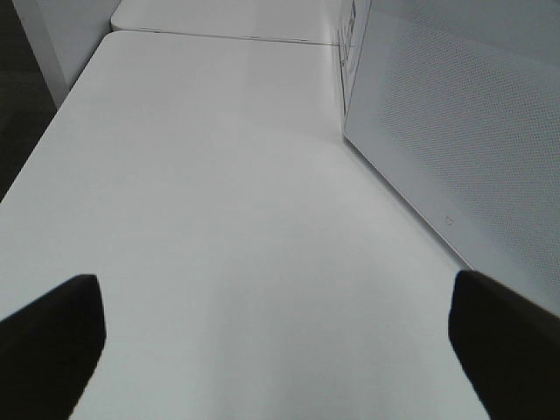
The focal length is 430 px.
Which lies at the greater depth: the point at [195, 307] or the point at [194, 168]? -> The point at [194, 168] is the more distant one.
Which lies at the greater depth: the point at [49, 54] or the point at [409, 162]? -> The point at [49, 54] is the more distant one.
Which lies at the greater depth: the point at [284, 42] or the point at [235, 255]? -> The point at [284, 42] is the more distant one.
How far is the point at [147, 218] from where the picture was taken? Roughly is fine. -> Close to 418 millimetres.
